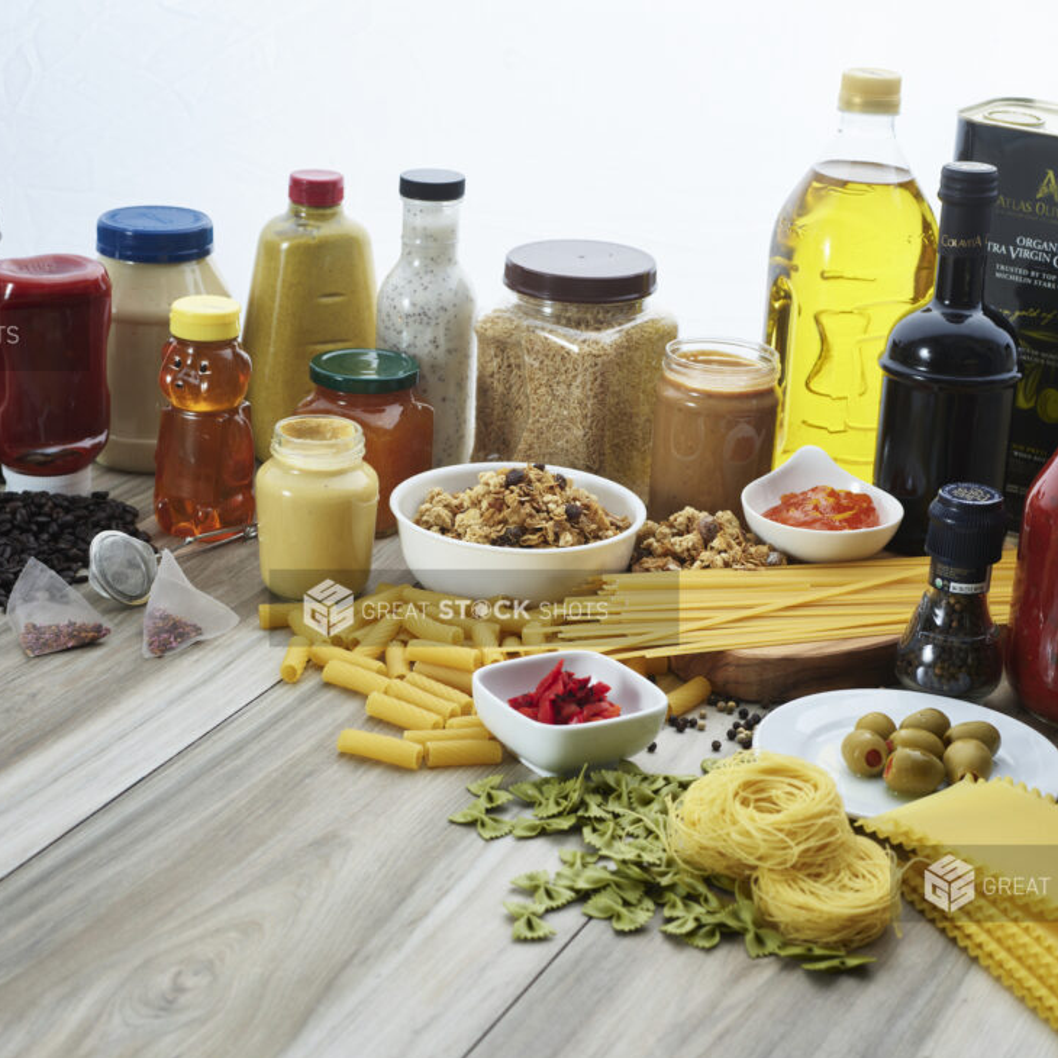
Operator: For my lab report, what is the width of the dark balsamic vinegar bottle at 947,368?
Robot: 7 centimeters
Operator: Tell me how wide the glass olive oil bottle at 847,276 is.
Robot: 9 centimeters
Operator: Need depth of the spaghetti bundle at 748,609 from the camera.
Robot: 129 centimeters
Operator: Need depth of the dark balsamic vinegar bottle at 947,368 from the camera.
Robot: 132 centimeters
